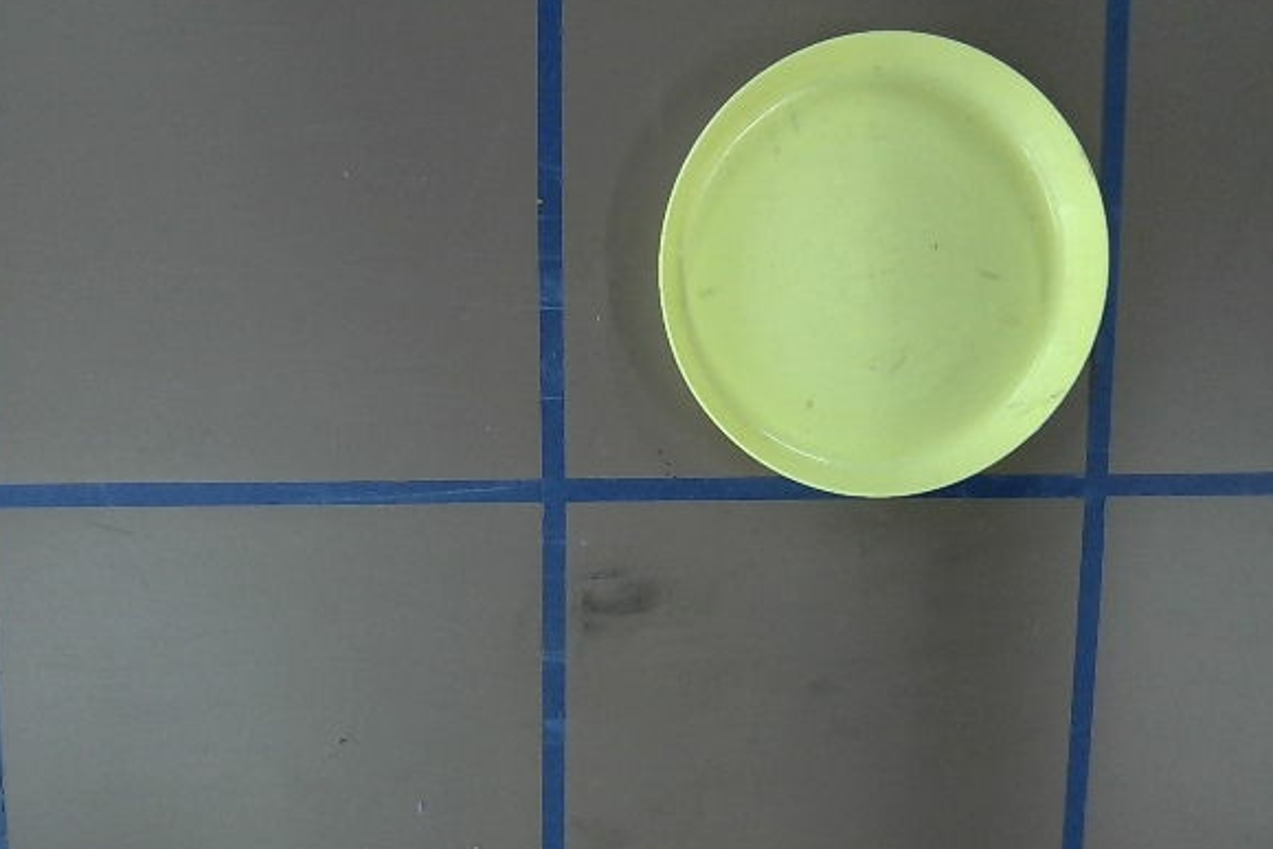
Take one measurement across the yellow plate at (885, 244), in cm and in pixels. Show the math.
Physical span ≈ 18.5 cm
Opposite edges: (659, 263), (1107, 263)
Apparent span = 1107 - 659 = 448 px
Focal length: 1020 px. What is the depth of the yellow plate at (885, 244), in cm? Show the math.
Distance = focal length * physical span / apparent span = 1020 * 18.5 / 448 = 42.1 cm
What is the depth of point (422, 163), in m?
0.416
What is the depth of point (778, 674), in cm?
44.9
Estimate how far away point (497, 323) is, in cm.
42.5
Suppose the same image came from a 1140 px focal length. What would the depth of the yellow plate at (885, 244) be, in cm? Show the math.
Distance = focal length * physical span / apparent span = 1140 * 18.5 / 448 = 47.1 cm
